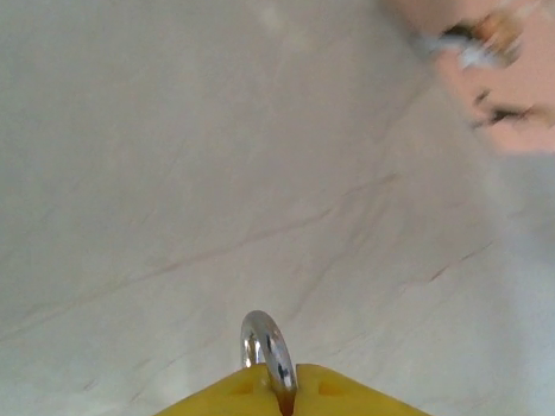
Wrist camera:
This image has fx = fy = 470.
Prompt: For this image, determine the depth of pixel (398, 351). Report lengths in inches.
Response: 7.8

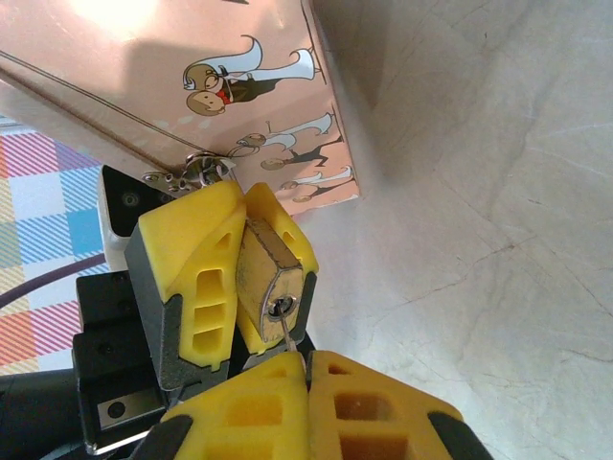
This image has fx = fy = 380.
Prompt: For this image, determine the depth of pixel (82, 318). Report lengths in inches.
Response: 5.9

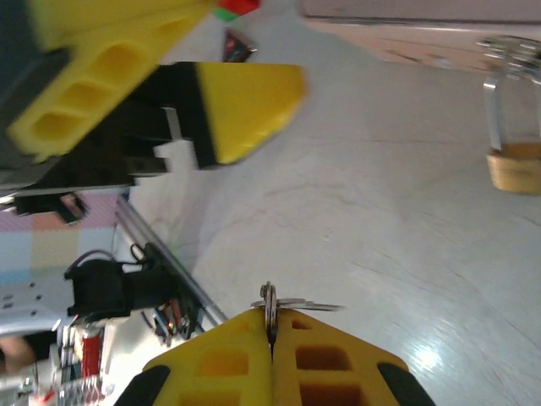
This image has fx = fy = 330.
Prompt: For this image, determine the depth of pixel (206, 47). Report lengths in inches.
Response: 17.9

